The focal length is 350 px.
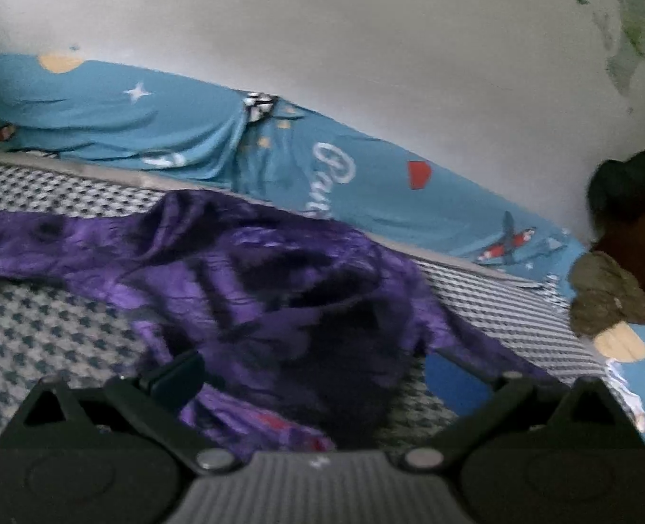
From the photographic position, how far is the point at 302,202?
1.997 ft

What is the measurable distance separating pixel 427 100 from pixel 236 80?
38.1 centimetres

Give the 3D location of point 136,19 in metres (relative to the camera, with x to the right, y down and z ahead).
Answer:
(-0.330, -0.437, 0.462)

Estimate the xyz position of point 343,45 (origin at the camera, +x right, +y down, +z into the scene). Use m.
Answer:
(0.040, -0.402, 0.574)

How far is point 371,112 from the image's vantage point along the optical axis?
2.155ft

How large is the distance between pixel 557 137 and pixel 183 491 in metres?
1.031

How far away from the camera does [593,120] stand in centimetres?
74.1

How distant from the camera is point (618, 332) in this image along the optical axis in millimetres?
622

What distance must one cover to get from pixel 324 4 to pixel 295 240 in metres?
0.438

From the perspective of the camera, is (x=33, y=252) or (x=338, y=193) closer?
(x=33, y=252)

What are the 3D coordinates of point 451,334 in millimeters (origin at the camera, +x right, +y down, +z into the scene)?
(174, 98, 453)

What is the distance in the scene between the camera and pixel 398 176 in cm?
64.5

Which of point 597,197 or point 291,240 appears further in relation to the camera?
point 597,197

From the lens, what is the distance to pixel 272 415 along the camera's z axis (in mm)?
227

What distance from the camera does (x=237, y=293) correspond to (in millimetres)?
339

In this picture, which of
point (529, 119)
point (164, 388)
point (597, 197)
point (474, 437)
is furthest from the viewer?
point (597, 197)

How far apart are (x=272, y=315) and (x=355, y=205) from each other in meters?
0.381

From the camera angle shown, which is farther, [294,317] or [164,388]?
[294,317]

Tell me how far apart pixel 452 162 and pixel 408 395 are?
1.842ft

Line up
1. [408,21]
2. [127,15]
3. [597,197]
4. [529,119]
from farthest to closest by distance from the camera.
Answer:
[597,197] → [529,119] → [408,21] → [127,15]

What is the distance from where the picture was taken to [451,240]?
2.364ft

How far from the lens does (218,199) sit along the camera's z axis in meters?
0.463

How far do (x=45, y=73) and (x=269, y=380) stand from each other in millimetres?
621
